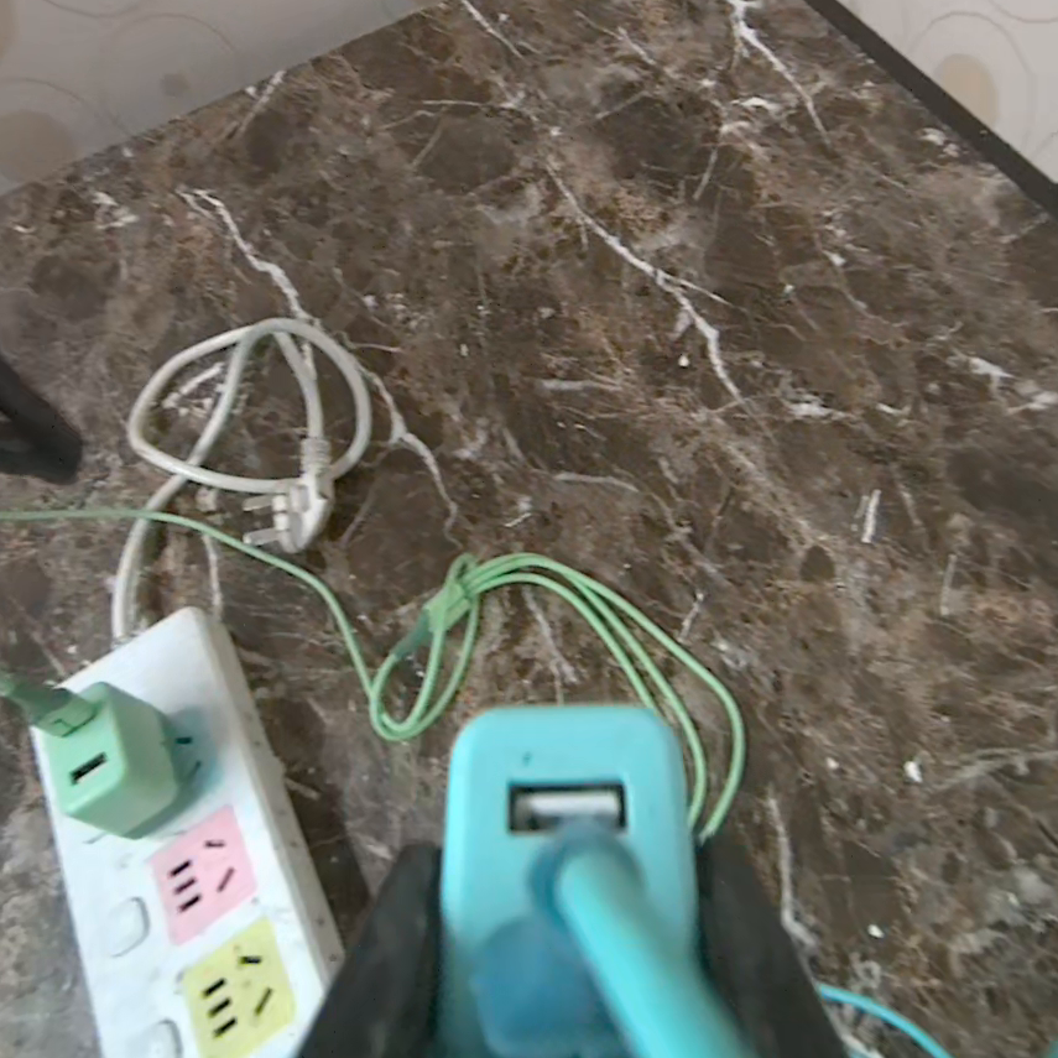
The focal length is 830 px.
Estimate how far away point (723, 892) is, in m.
0.083
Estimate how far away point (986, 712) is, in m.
0.338
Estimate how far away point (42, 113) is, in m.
0.603
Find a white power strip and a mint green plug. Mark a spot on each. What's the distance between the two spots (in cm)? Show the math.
White power strip: pixel (198, 906), depth: about 30.7 cm
Mint green plug: pixel (116, 777), depth: about 28.5 cm
Offset in the image plane: about 5.6 cm
Depth offset = 30.7 - 28.5 = 2.2 cm
Straight-line distance = sqrt(offset in the image plane^2 + depth offset^2) = sqrt(5.6^2 + 2.2^2) = 6.0 cm
